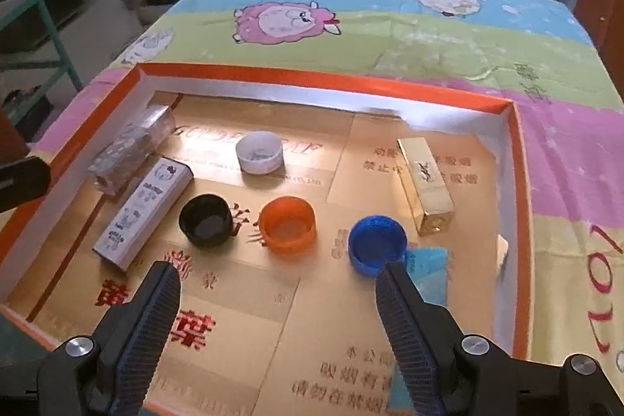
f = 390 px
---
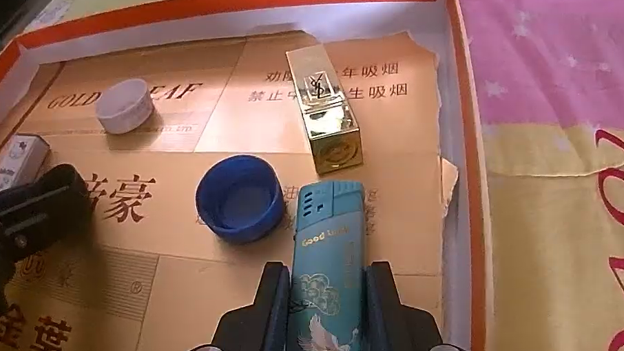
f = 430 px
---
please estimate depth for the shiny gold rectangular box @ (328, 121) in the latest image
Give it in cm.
15.1
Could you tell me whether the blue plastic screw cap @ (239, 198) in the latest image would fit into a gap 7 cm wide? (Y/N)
Y
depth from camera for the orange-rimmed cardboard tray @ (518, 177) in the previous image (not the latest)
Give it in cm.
19.1
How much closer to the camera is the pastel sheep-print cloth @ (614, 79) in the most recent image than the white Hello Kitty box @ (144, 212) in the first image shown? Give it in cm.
4.2
